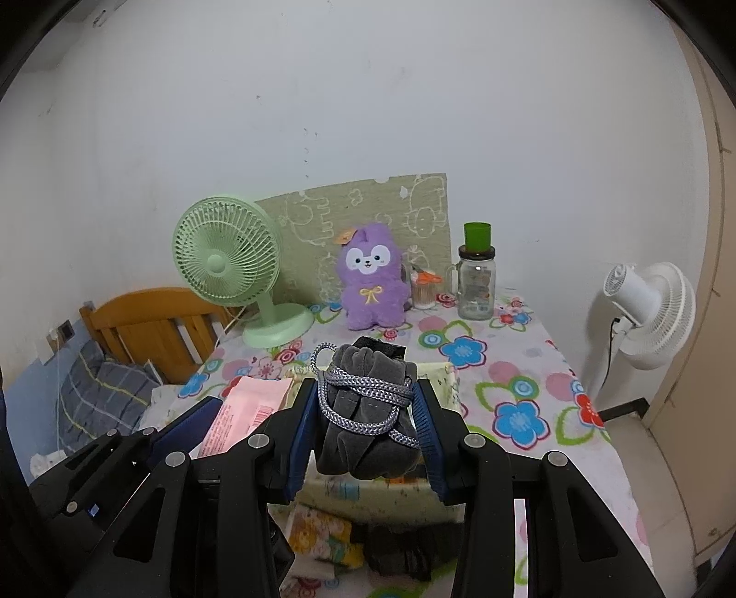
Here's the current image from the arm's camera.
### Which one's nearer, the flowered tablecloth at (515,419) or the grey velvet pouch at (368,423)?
The grey velvet pouch.

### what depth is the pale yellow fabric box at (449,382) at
27.8 centimetres.

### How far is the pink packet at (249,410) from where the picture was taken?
13.2 centimetres.

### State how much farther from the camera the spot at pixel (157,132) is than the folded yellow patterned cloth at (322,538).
30.9 centimetres.

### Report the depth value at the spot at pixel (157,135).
50.2 centimetres.

